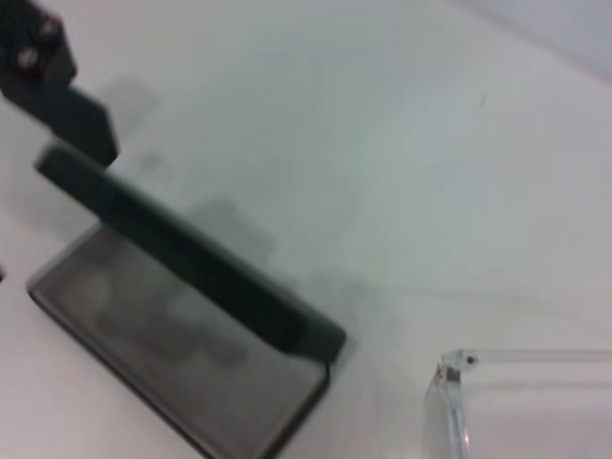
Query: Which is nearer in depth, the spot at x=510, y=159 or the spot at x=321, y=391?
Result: The spot at x=321, y=391
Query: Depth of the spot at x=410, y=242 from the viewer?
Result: 366mm
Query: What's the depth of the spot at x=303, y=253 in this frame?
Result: 363mm
